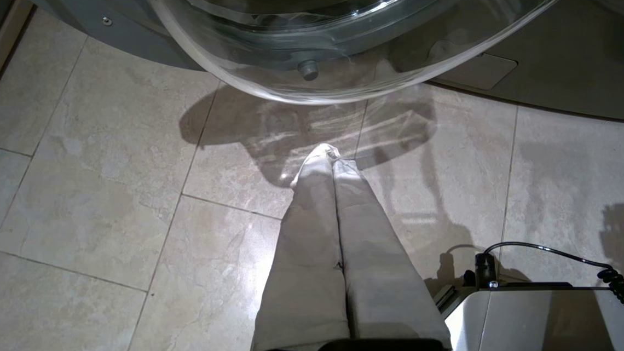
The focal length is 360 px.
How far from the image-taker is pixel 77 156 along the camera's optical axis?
79.4cm

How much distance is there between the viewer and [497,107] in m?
0.86

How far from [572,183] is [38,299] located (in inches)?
46.44

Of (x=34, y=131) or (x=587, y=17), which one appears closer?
(x=587, y=17)

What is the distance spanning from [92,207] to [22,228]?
158mm

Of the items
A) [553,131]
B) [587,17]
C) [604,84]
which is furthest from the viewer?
[553,131]

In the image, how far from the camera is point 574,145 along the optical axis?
0.83 m

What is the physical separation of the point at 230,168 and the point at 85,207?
0.33 m

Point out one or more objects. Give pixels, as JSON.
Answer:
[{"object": "swung-out glass door", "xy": [330, 55]}]

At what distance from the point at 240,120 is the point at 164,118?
0.584 feet

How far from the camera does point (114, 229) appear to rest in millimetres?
754

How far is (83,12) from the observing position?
0.980 feet

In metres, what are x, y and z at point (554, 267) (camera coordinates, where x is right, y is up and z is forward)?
(0.505, -0.192, 0.756)

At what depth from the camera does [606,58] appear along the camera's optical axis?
0.66 meters

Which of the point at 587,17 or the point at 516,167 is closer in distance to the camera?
the point at 587,17

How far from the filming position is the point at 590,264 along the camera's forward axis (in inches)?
29.27

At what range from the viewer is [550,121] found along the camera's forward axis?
849 mm

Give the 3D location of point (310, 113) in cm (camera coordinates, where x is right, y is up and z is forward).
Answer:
(-0.7, 14.6, 83.8)
